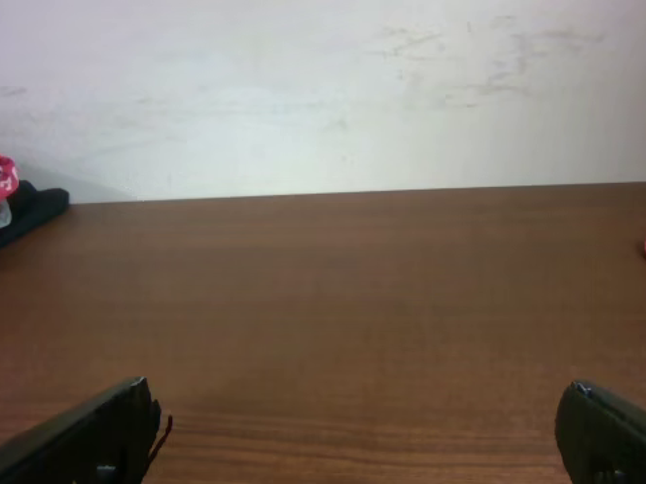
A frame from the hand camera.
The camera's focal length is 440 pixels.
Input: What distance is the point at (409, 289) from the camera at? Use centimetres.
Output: Looking through the camera, the point at (409, 289) is about 41.1 cm away.
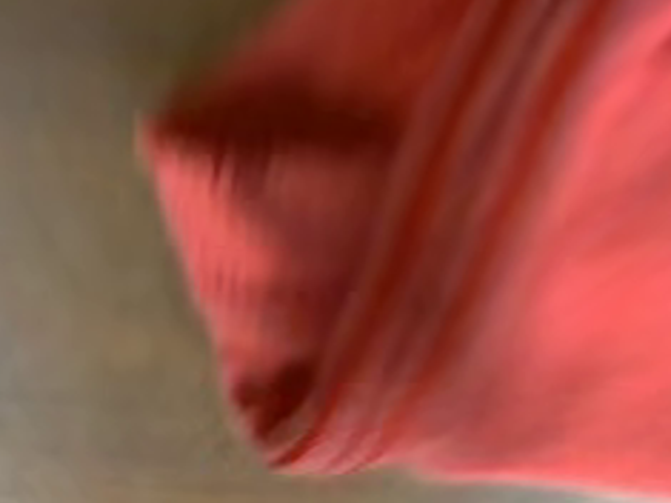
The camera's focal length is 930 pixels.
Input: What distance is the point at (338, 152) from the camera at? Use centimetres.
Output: Looking through the camera, the point at (338, 152) is about 9.3 cm away.
